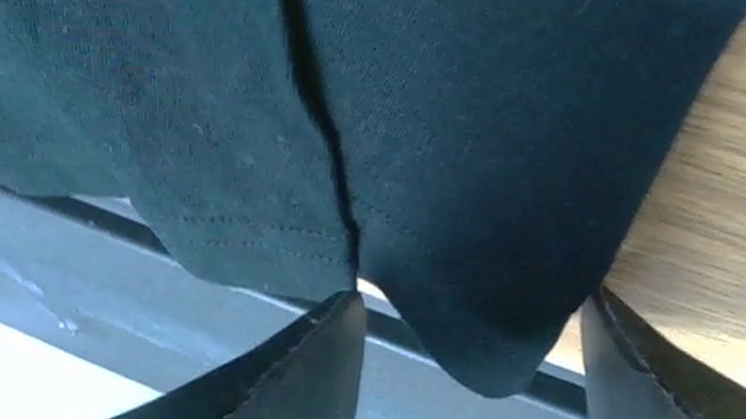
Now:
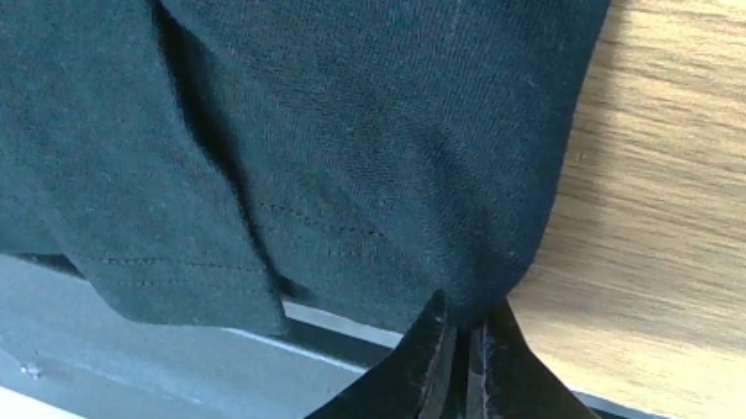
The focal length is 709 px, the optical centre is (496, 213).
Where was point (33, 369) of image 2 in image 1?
[71, 326]
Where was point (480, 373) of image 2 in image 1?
on the gripper
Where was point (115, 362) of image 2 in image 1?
[161, 323]
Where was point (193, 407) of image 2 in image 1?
hidden
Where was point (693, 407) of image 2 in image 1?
out of view
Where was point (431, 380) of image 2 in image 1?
on the gripper
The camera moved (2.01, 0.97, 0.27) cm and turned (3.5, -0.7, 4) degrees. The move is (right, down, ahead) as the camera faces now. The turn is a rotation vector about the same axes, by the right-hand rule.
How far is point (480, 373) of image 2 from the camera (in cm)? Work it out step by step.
Match in image 1: it moves with the camera, so can't triangulate
Estimated depth ~ 9.8 cm
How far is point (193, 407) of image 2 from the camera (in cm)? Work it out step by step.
Match in image 1: hidden, so can't triangulate
Estimated depth ~ 24.3 cm
